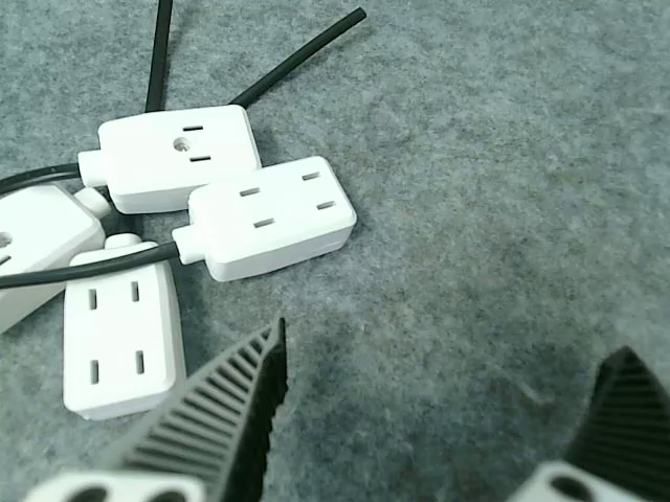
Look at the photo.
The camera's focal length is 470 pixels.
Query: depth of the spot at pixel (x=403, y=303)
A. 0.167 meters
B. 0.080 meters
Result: A
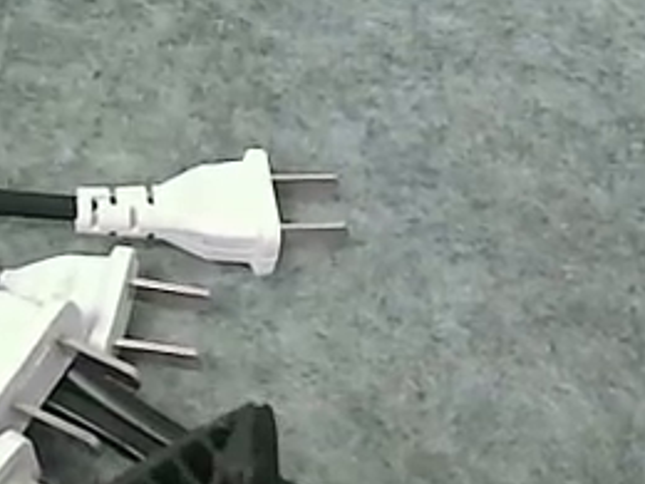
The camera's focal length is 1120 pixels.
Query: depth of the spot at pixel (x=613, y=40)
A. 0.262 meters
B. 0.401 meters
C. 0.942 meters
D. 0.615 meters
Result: A
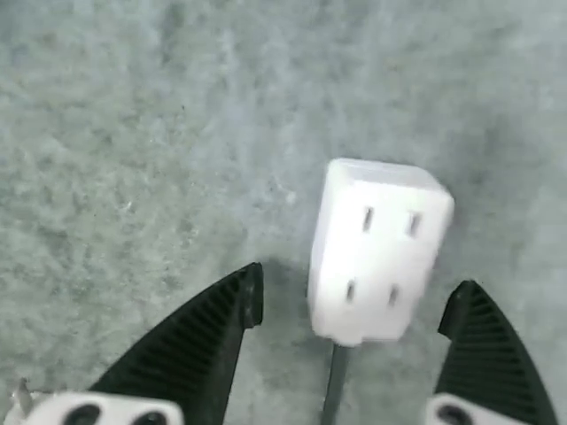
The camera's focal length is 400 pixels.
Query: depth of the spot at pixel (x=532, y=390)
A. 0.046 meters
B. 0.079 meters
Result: B
